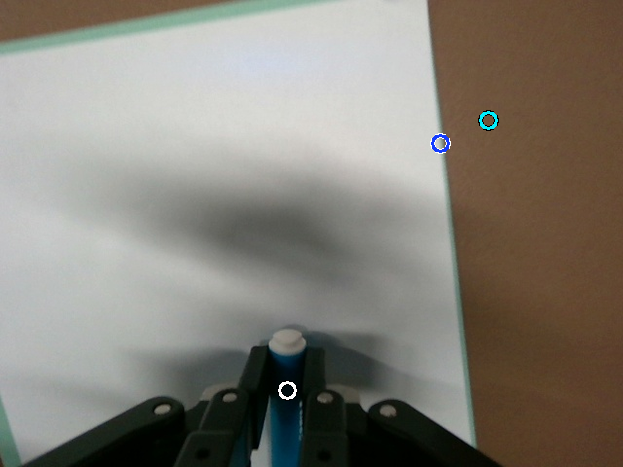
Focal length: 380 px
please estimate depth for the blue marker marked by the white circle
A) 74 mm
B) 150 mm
B)
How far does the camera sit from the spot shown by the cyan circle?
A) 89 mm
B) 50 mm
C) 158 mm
C)
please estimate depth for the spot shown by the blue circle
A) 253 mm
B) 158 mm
B)
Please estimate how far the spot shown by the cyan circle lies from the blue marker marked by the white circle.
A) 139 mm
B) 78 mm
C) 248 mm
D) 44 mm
A)
